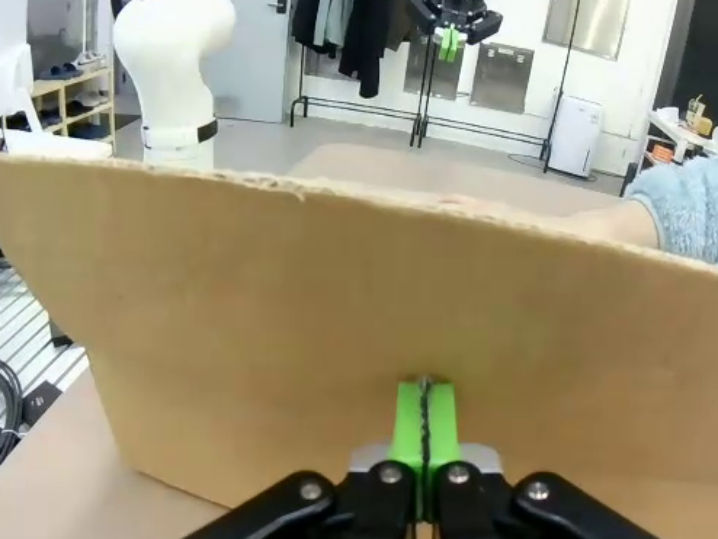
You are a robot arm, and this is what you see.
From the lens, point (x=657, y=23) is about 3.22 metres away.
From the lens, point (x=451, y=34) is about 0.57 metres away.
From the lens, point (x=409, y=313) is about 0.13 metres away.
From the lens, point (x=400, y=28) is about 3.62 metres away.
